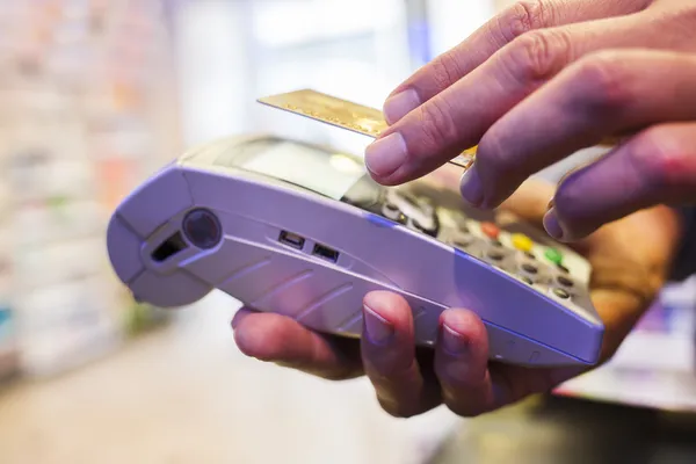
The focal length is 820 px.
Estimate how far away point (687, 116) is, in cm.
19.8
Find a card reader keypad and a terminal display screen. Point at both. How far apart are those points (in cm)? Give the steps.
Card reader keypad: pixel (512, 255), depth ≈ 28.2 cm
Terminal display screen: pixel (297, 165), depth ≈ 28.6 cm
Difference across the image ≈ 8.0 cm
Depth difference = 28.6 - 28.2 = 0.4 cm
Total distance = √(difference across the image² + depth difference²) = √(8.0² + 0.4²) = 8.0 cm
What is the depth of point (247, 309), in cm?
28.8
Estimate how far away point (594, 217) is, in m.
0.207
